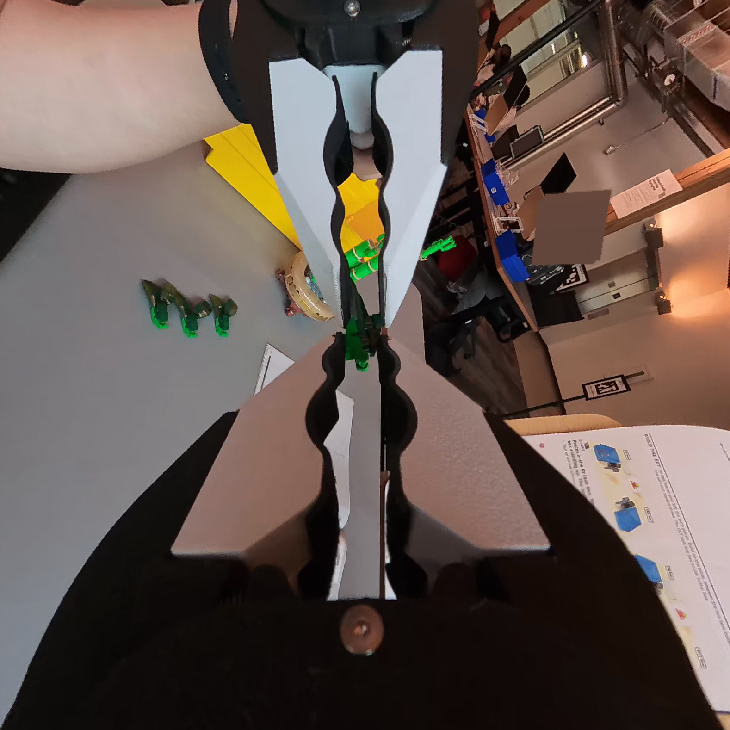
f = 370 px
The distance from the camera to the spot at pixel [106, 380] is 32 cm.
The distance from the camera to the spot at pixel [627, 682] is 5 cm.
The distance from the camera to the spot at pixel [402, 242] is 14 cm.
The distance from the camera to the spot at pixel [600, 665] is 5 cm.
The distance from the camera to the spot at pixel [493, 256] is 242 cm.
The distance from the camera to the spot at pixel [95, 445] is 30 cm.
